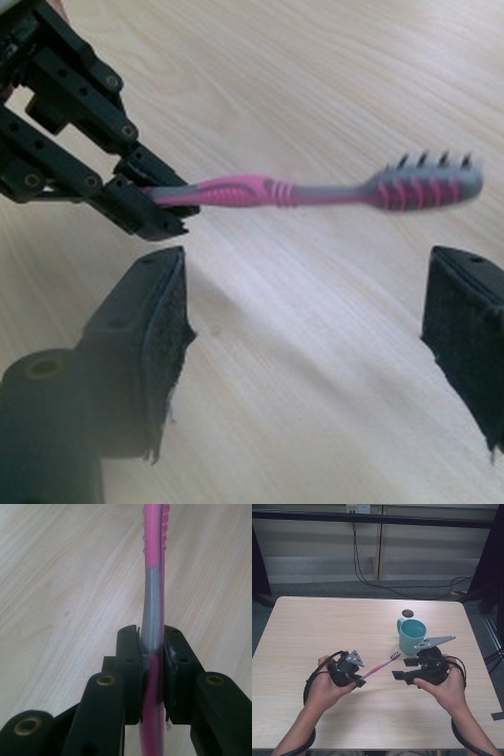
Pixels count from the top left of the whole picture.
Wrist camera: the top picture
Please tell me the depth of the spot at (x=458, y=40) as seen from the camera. The spot at (x=458, y=40) has a depth from the camera of 0.320 metres.
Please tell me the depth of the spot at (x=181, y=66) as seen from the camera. The spot at (x=181, y=66) has a depth from the camera of 0.369 metres.
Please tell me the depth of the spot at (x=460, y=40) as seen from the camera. The spot at (x=460, y=40) has a depth from the camera of 0.319 metres.
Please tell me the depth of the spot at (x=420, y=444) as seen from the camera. The spot at (x=420, y=444) has a depth from the camera of 0.198 metres.
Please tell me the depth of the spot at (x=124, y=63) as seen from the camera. The spot at (x=124, y=63) has a depth from the camera of 0.386 metres.
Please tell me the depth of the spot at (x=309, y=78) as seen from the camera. The spot at (x=309, y=78) has a depth from the camera of 0.331 metres.
